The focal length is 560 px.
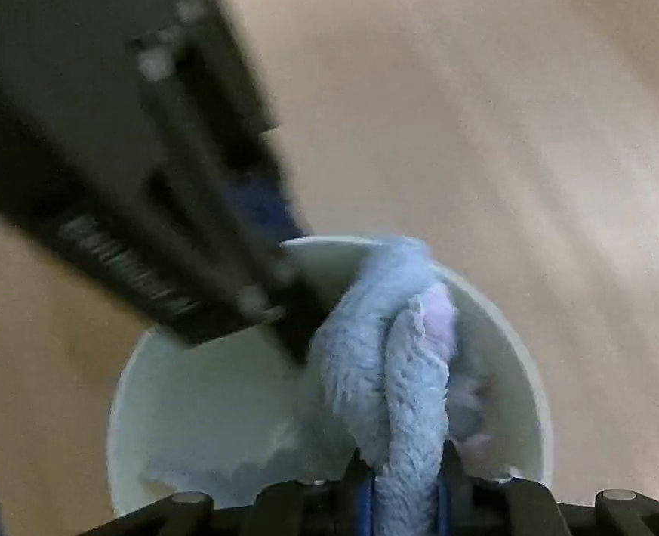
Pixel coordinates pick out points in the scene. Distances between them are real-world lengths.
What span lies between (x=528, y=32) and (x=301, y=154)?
0.159 m

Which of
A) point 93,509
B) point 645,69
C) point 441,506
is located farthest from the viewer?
point 645,69

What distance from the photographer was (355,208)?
256 millimetres

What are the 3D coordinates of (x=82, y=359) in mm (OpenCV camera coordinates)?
(-111, 38, 233)

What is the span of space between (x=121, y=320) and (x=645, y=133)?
0.287m

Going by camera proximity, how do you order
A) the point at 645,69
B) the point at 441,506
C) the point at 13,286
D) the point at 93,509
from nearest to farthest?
the point at 441,506 < the point at 93,509 < the point at 13,286 < the point at 645,69

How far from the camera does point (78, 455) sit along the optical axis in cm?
21.8

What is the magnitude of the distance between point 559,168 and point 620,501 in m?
0.216

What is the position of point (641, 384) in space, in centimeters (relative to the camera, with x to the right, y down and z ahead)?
(13.7, 5.0, 21.7)

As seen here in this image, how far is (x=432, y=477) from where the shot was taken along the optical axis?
0.103 m

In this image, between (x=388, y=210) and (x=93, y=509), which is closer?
(x=93, y=509)

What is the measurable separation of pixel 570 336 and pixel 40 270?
0.822 ft

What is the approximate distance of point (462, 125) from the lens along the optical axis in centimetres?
27.4

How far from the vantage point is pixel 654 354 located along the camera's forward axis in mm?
222

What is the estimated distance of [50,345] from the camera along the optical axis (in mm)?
234

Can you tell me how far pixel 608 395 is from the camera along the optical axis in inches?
8.53

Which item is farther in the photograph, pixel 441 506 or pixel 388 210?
pixel 388 210

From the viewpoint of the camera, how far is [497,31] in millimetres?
302

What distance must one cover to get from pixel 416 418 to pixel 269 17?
0.274m

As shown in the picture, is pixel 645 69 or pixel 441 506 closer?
pixel 441 506

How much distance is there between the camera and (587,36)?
0.303 metres

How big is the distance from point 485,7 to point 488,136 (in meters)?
0.104

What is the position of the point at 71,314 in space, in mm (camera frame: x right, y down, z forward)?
(-120, 18, 240)
